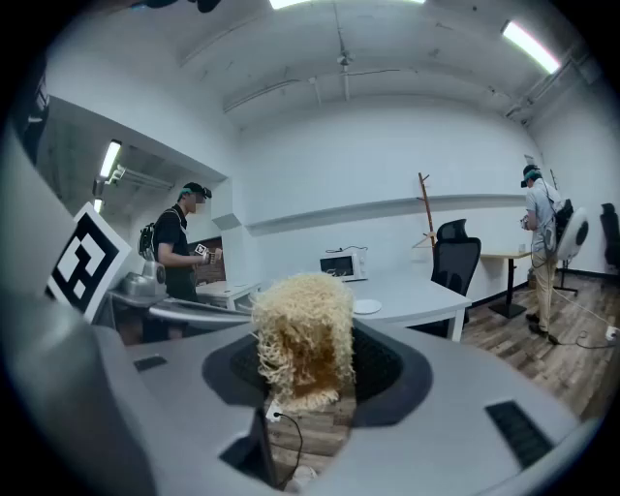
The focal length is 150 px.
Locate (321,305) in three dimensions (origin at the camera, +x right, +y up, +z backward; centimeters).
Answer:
(0.6, -3.7, -8.8)

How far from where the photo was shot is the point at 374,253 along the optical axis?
158.0cm

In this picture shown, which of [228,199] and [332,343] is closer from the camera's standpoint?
[332,343]

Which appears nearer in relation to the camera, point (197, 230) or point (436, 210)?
point (436, 210)

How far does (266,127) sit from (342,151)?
1251 millimetres

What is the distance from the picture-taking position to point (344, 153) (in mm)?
1539

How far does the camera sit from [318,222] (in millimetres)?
1741

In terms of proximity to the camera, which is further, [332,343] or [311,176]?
[311,176]

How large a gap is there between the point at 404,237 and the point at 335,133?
60.06 inches

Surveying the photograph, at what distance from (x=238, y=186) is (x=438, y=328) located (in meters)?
2.396

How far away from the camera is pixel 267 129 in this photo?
1783 millimetres

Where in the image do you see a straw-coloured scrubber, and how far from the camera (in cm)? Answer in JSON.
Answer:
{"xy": [301, 330], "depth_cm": 7.9}

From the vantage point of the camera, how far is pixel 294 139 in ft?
5.528

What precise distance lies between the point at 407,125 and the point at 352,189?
3.951 feet

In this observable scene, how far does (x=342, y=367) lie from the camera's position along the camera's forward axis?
0.252 feet

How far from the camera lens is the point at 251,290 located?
142.7 centimetres

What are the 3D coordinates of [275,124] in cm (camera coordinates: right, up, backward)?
(-53.5, 179.7, -175.5)

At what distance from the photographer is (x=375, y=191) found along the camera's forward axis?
57.44 inches
